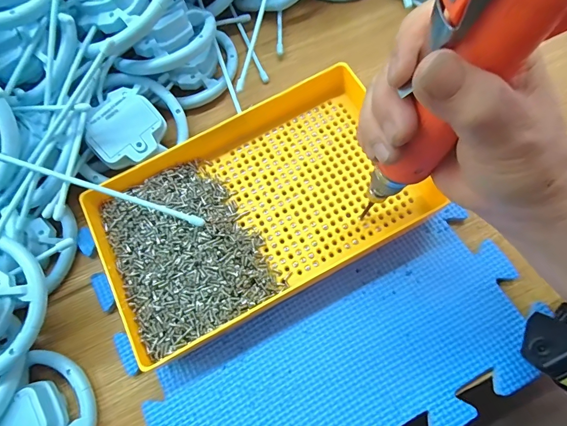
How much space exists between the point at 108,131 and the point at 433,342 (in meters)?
0.304

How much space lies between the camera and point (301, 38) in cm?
39.0

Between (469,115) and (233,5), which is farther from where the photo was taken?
(233,5)

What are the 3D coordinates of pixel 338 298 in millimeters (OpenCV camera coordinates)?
(42, 65, 284)

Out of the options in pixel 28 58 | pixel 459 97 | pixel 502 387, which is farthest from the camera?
pixel 28 58

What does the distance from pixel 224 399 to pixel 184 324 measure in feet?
0.203

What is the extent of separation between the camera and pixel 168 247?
0.899 ft

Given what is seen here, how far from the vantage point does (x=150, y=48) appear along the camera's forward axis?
1.041 feet

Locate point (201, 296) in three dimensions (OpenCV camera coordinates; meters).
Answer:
(-0.058, 0.059, 0.258)

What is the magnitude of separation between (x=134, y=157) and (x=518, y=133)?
0.273 metres

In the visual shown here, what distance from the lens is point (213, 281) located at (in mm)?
261

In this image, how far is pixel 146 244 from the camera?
28.0 centimetres

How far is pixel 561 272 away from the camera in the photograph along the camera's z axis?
0.211m

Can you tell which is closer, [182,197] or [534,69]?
[534,69]

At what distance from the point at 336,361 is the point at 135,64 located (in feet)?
0.973

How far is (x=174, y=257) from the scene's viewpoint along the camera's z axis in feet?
0.888

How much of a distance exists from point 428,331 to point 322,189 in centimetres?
13.2

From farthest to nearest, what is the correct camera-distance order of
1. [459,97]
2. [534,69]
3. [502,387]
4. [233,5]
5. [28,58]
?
1. [233,5]
2. [28,58]
3. [502,387]
4. [534,69]
5. [459,97]

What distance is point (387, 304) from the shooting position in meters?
0.280

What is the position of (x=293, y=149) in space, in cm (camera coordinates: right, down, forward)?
(0.8, -5.4, 31.8)

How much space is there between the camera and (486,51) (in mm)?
134

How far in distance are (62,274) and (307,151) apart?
22.9 centimetres

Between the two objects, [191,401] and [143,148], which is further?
[143,148]
